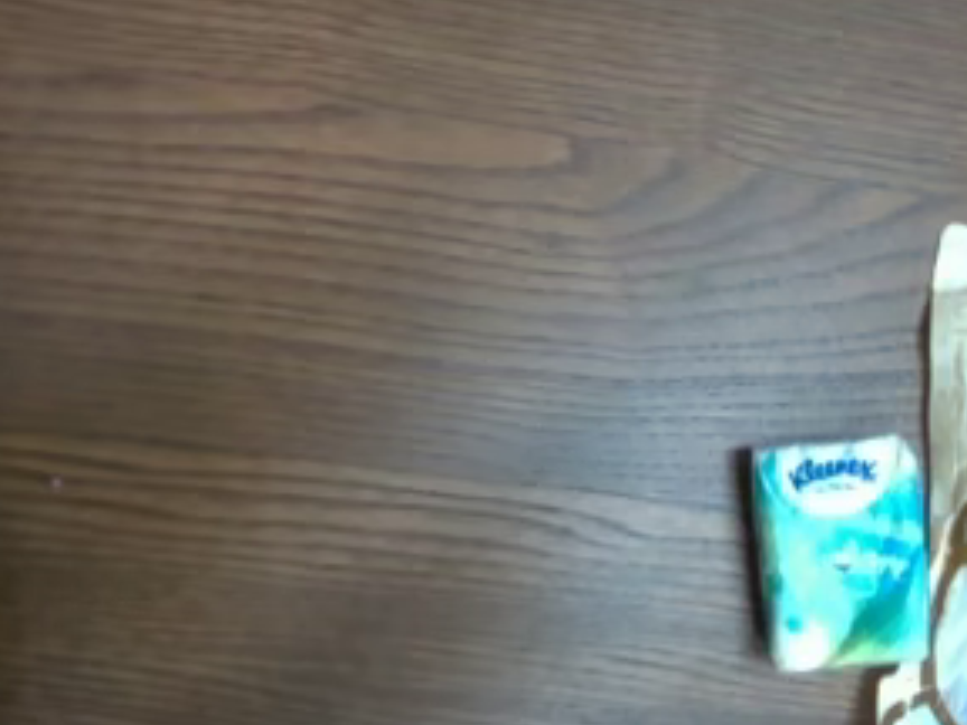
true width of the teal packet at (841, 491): 5 centimetres
